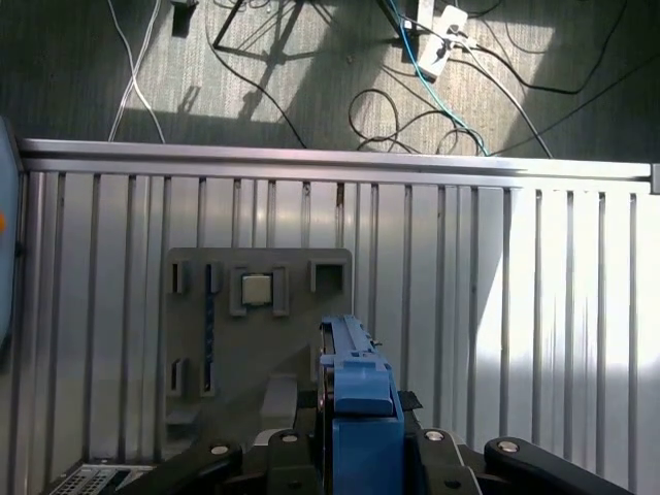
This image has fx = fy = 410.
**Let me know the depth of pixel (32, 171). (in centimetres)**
Approximately 46 cm.

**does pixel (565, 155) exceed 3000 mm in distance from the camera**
no

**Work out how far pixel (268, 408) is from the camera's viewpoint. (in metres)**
Around 0.33 m.

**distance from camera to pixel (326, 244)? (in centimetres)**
48 cm from the camera.

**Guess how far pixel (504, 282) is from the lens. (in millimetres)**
It's roughly 486 mm from the lens.

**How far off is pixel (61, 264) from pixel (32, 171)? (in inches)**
I'd say 4 in.

